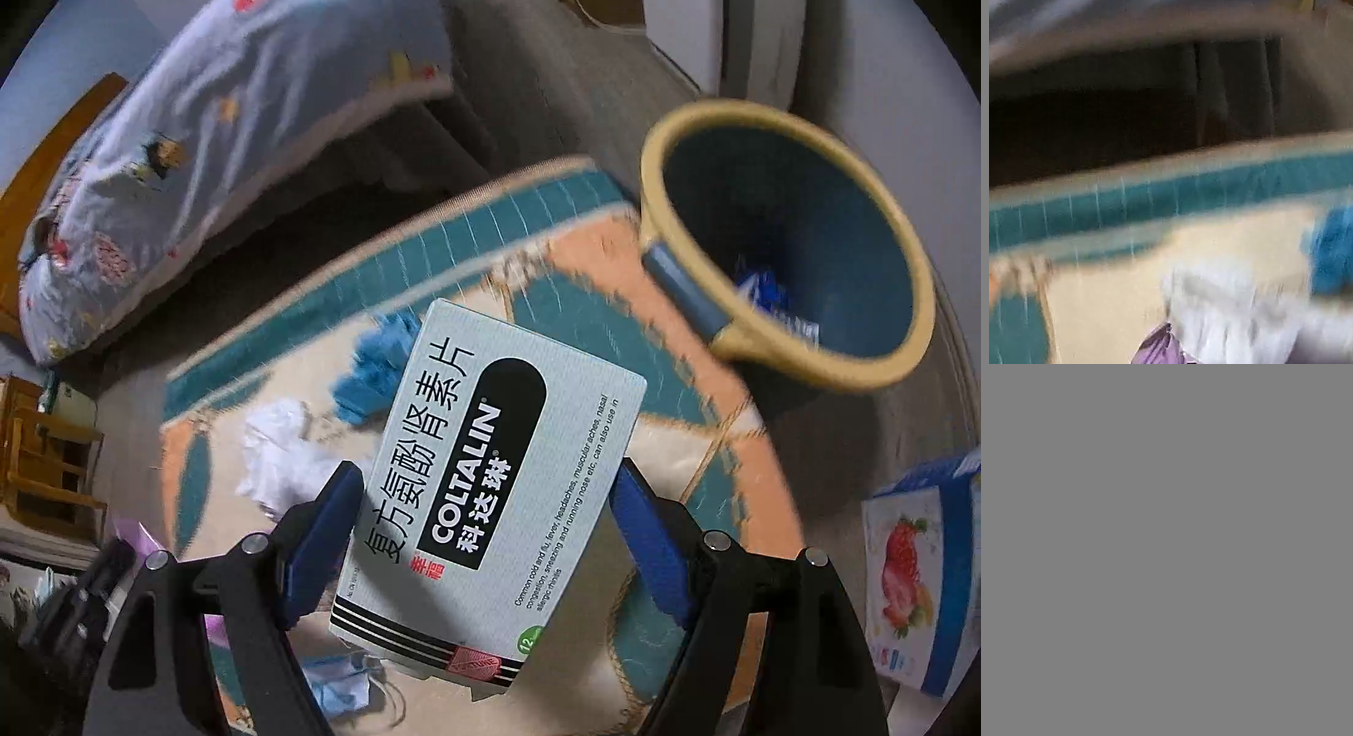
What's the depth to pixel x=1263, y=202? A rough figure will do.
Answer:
33cm
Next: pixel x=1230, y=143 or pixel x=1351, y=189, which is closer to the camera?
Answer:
pixel x=1351, y=189
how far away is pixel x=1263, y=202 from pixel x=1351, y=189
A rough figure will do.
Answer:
8cm
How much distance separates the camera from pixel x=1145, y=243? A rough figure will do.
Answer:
30cm
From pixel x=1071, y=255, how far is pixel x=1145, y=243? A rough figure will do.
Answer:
5cm
